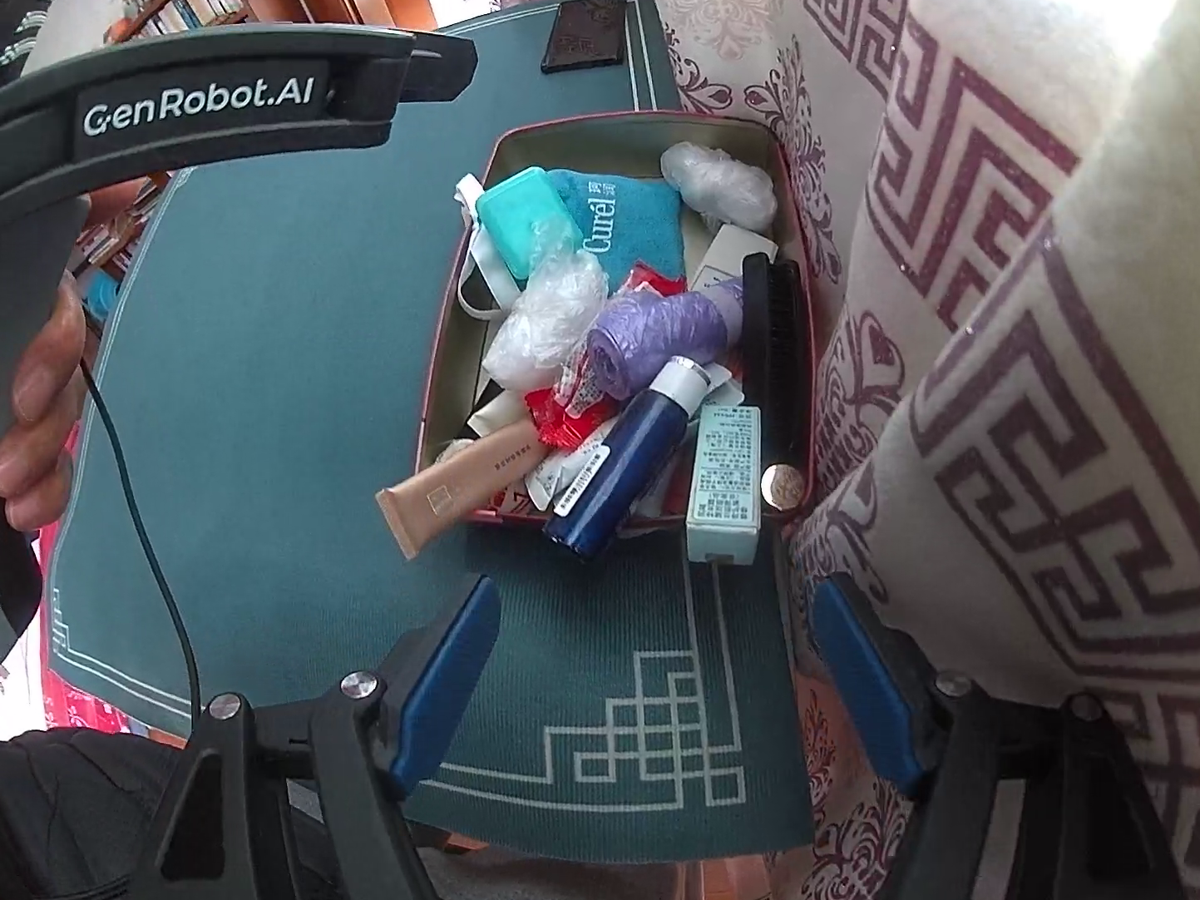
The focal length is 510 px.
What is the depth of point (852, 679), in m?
0.088
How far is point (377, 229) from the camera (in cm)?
33.7
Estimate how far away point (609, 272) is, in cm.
25.7
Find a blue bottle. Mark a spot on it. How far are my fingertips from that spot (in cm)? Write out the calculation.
Where the fingertips would meet: at (661, 585), depth: about 12.9 cm
Blue bottle: at (644, 438), depth: about 19.7 cm
Forward = object depth - fingertip depth = 19.7 - 12.9 = 6.8 cm
Right of the fingertips: about -0.6 cm
Down from the fingertips: about -3.9 cm
Distance = sqrt(forward^2 + right^2 + down^2) = sqrt(6.8^2 + (-0.6)^2 + (-3.9)^2) = 7.9 cm
